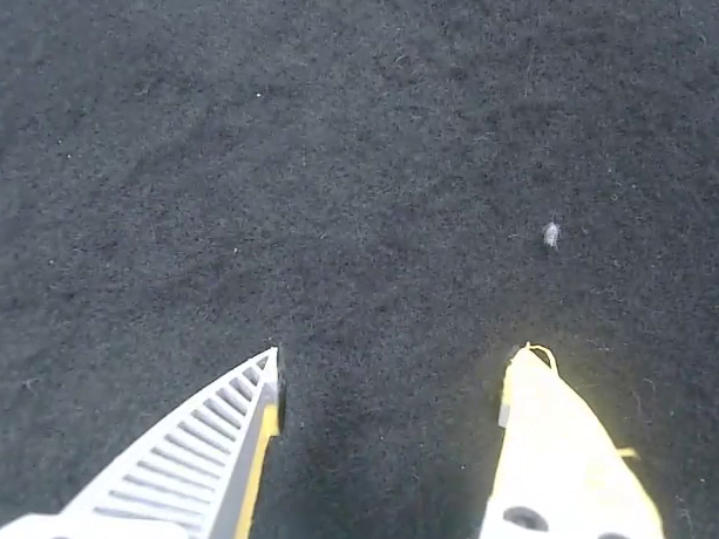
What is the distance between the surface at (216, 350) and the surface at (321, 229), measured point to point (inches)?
2.2 inches
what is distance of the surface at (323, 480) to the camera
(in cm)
16.3 centimetres
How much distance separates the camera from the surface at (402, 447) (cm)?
16.5 centimetres
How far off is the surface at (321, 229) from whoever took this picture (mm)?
189 millimetres
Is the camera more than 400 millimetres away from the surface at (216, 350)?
no
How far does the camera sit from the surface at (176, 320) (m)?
0.181 metres
